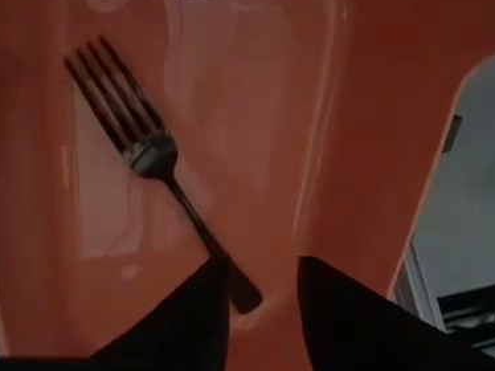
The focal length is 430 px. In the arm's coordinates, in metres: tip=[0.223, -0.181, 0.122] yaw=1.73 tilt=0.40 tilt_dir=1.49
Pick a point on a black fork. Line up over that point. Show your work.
Black fork: pixel (158, 171)
Going straight down, the gripper lands at: (151, 137)
Error right in the image ≈ 0.002 m
Error up in the image ≈ -0.021 m
Image right, in the arm's axes = (cos(yaw), sin(yaw)) = (cos(1.73), sin(1.73)) = (-0.159, 0.987)
Image up, in the arm's axes = (-sin(yaw), cos(yaw)) = (-0.987, -0.159)
Move = error right × image right + error up × image up = 0.002 × (-0.159, 0.987) + (-0.021) × (-0.987, -0.159) = (0.020, 0.005) m
New position = tip + move = (0.223, -0.181) + (0.020, 0.005) = (0.243, -0.176) m
Length of the move = √(0.020² + 0.005²) = 0.021 m
Lined up before the move (within 0.02 m)? 0.021 ≥ 0.02, so no
